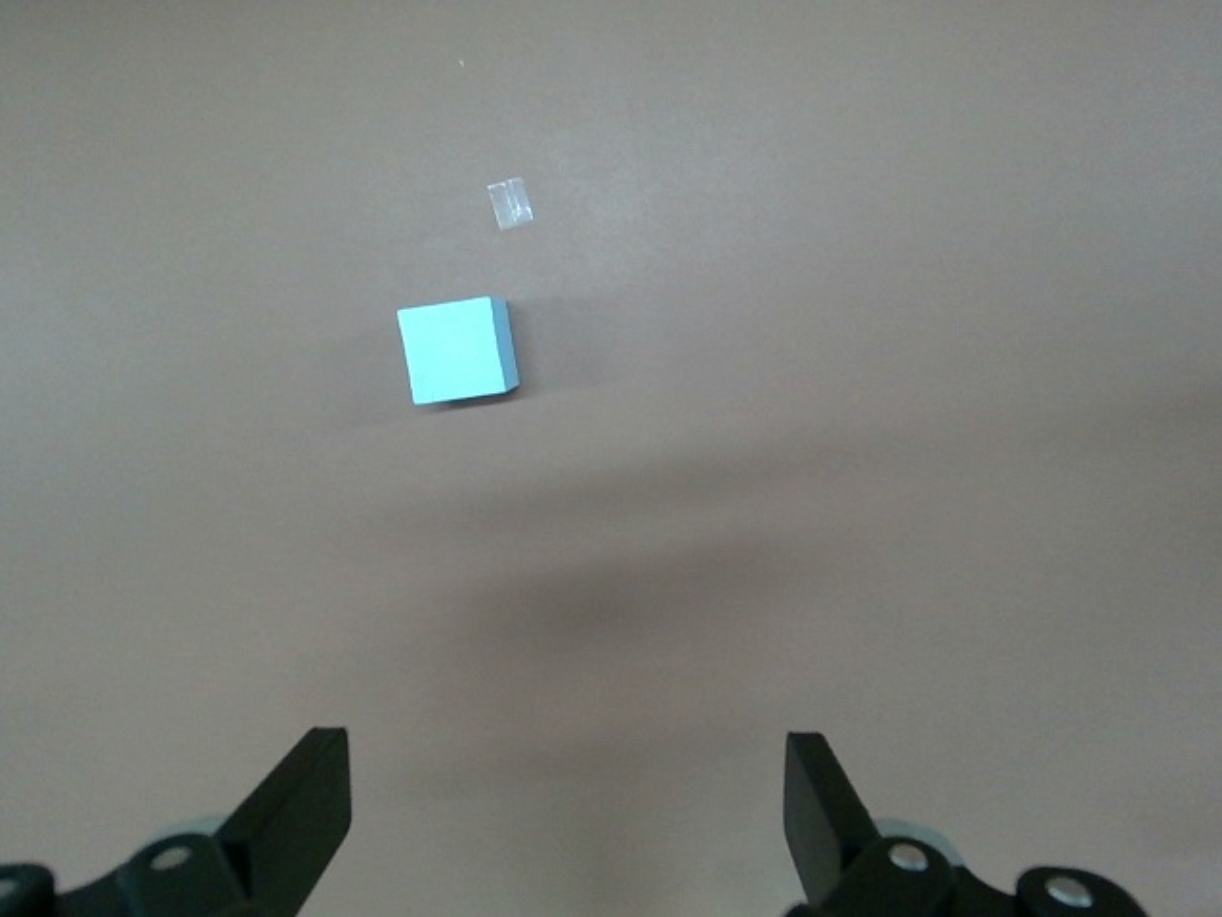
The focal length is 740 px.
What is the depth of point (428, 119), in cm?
47.7
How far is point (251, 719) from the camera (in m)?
0.571
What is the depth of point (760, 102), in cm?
47.5
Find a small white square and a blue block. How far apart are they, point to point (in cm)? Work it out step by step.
Small white square: pixel (510, 205), depth ≈ 49.0 cm
Blue block: pixel (455, 342), depth ≈ 46.2 cm
Gap in the image plane ≈ 10.1 cm
Depth gap = 49.0 − 46.2 = 2.8 cm
Straight-line distance = √(gap in the image plane² + depth gap²) = √(10.1² + 2.8²) = 10.5 cm
